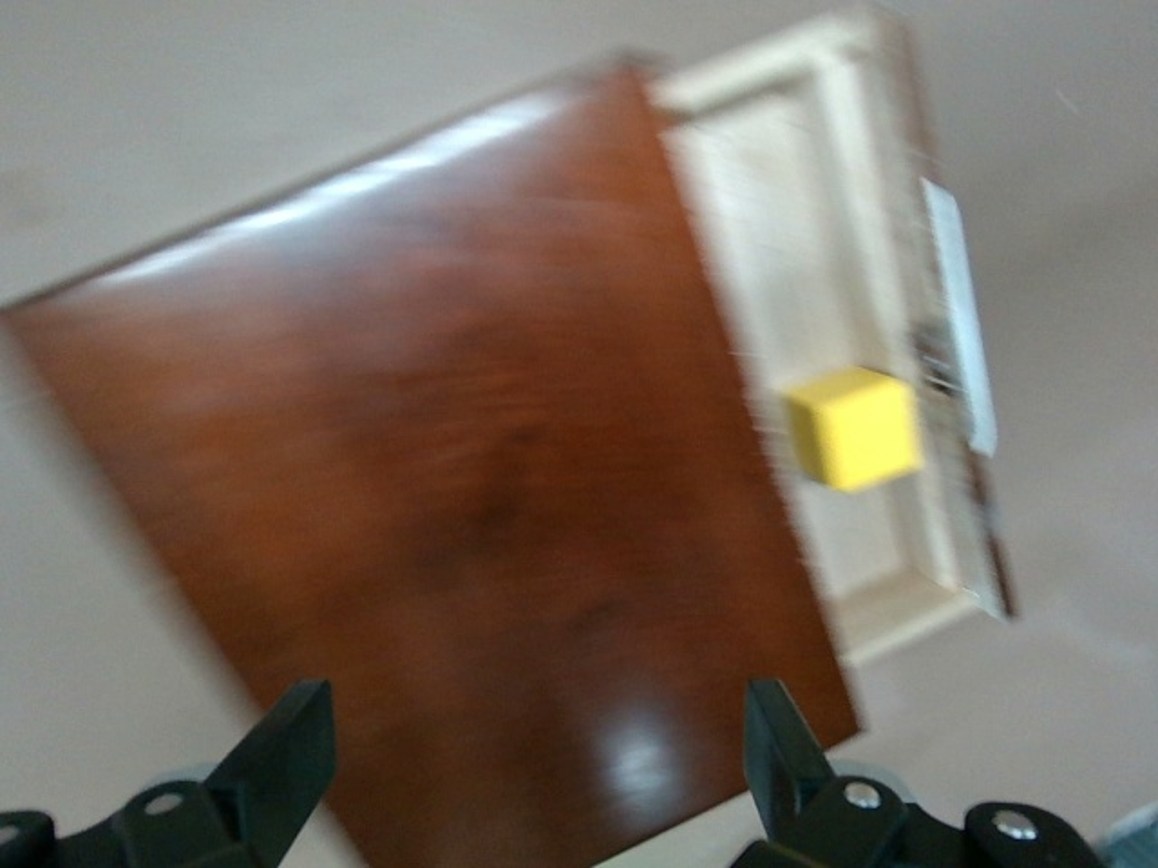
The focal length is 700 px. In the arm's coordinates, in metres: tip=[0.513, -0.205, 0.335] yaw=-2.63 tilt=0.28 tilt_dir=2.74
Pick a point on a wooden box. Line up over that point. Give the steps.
Wooden box: at (436, 490)
Where the gripper would land: (501, 494)
Error right in the image ≈ -0.026 m
Error up in the image ≈ 0.003 m
Image right, in the arm's axes = (cos(yaw), sin(yaw)) = (cos(-2.63), sin(-2.63)) = (-0.872, -0.490)
Image up, in the arm's axes = (-sin(yaw), cos(yaw)) = (0.490, -0.872)
Move = error right * image right + error up * image up = -0.026 * (-0.872, -0.490) + 0.003 * (0.490, -0.872) = (0.024, 0.010) m
Target = tip + move = (0.513, -0.205) + (0.024, 0.010) = (0.537, -0.195) m
Distance to move = sqrt(0.024^2 + 0.010^2) = 0.026 m
Already lined up (within 0.02 m)? 0.026 >= 0.02, so no
